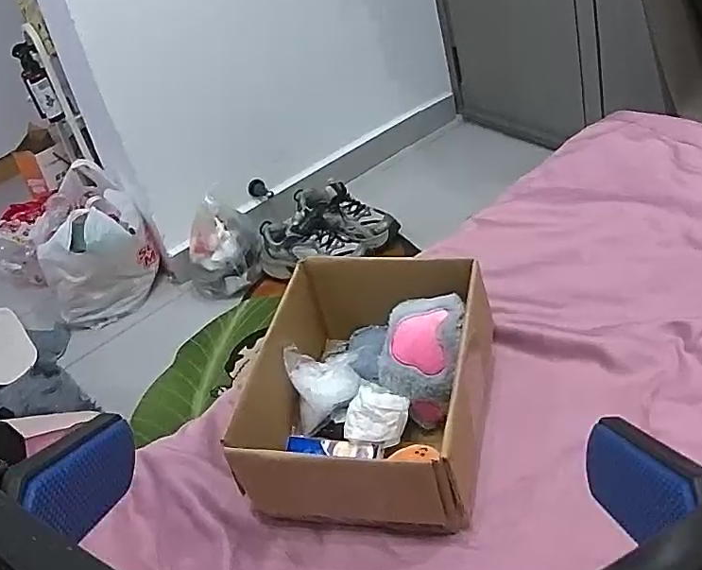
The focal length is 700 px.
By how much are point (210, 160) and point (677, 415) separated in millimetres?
1307

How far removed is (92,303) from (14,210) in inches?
20.00

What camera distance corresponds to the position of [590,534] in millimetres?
448

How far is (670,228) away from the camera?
66.2cm

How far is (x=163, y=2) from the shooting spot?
1378 mm

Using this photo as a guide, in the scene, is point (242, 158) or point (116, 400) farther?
point (242, 158)

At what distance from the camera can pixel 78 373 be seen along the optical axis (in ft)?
4.850

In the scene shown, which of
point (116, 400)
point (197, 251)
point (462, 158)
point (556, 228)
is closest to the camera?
point (556, 228)

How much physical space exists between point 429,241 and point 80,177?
85.1cm

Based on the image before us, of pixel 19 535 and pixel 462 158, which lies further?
pixel 462 158

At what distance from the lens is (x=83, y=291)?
59.82 inches

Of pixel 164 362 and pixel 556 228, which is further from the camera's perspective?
pixel 164 362

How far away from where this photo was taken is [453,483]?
443 mm

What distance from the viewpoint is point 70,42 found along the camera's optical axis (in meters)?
1.351

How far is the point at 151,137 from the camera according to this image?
4.884 feet

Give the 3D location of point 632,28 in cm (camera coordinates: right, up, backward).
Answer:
(60.8, 54.7, -136.4)

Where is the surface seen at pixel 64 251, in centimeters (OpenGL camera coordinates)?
(-62.6, 6.8, -145.5)

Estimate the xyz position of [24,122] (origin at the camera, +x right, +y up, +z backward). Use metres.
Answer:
(-1.237, 0.602, -2.413)

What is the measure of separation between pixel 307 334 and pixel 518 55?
132.5 centimetres

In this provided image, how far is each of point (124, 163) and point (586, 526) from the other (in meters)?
1.324

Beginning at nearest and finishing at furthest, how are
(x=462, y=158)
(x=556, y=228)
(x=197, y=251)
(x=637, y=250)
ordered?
(x=637, y=250), (x=556, y=228), (x=197, y=251), (x=462, y=158)

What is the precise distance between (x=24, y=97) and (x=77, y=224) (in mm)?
1248

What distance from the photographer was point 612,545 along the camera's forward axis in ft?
1.432
